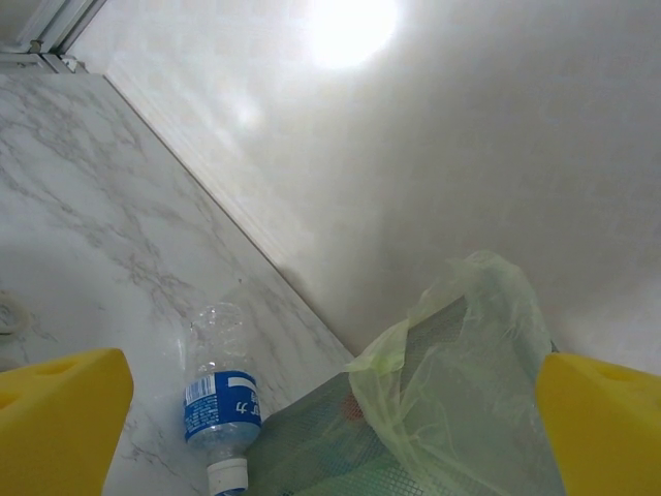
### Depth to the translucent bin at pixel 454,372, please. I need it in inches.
9.1 inches

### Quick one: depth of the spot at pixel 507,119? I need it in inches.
19.8 inches

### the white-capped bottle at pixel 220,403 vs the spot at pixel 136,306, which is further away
the spot at pixel 136,306

